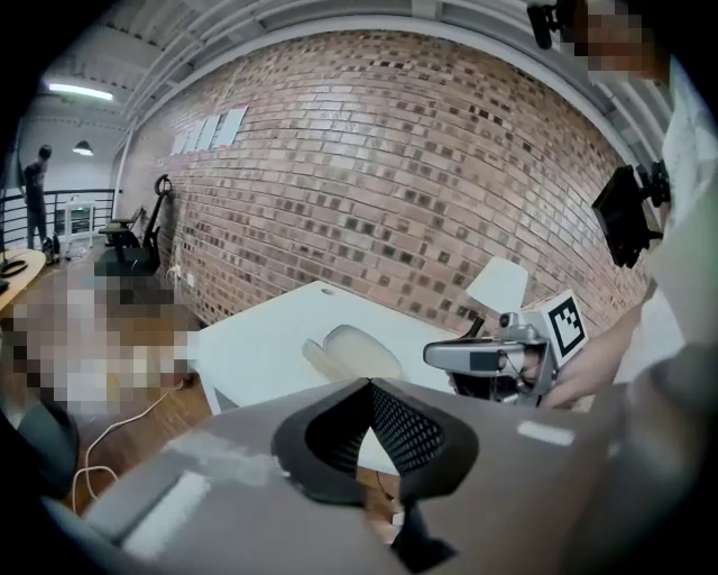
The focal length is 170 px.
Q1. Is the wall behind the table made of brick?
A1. Yes, the wall behind the table is brick.

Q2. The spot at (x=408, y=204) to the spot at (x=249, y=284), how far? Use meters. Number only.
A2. 0.907

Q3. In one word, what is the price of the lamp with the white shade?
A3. Unknown

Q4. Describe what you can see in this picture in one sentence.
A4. A wide-angle view from a gripper shows a white table with a pale, translucent-looking object on it beside a long wall, with a person on the right holding a device that has a black-and-white square marker, and another person standing in the background.

